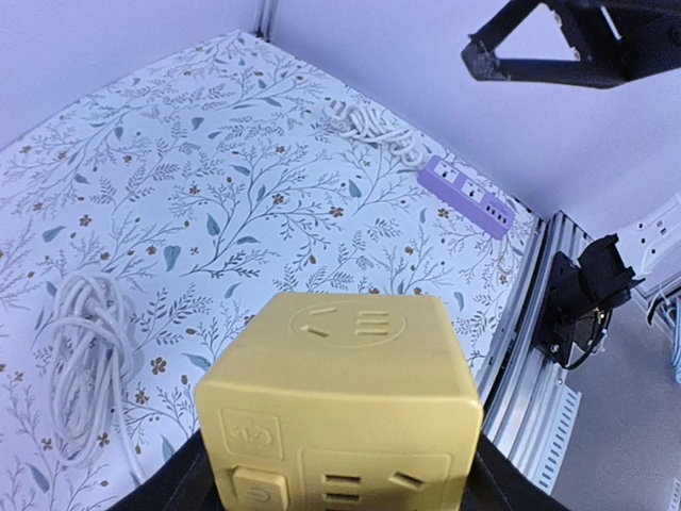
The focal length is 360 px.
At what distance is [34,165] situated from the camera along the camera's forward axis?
0.375 meters

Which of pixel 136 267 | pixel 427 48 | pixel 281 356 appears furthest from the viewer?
pixel 427 48

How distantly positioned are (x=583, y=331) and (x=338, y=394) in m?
0.554

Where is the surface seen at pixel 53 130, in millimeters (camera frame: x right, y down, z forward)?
(-427, -180, 412)

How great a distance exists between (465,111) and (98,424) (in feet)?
2.286

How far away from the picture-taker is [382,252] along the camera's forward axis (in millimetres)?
446

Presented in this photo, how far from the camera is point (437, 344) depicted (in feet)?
0.269

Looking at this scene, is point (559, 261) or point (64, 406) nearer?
point (64, 406)

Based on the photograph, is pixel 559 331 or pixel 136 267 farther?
pixel 559 331

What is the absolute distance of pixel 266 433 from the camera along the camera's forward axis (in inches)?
2.56

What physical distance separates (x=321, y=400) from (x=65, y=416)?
0.344 m

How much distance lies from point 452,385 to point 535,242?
1.966 feet

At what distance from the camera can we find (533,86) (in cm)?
49.9

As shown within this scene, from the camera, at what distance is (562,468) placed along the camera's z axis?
34.0 centimetres

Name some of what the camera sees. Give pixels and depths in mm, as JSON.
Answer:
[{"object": "yellow cube-shaped plastic socket block", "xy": [341, 410], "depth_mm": 62}]

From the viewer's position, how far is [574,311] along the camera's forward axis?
438 millimetres

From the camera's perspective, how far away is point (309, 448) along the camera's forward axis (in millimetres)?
65

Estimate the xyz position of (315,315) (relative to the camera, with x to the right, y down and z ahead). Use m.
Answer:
(-0.006, 0.018, 0.100)
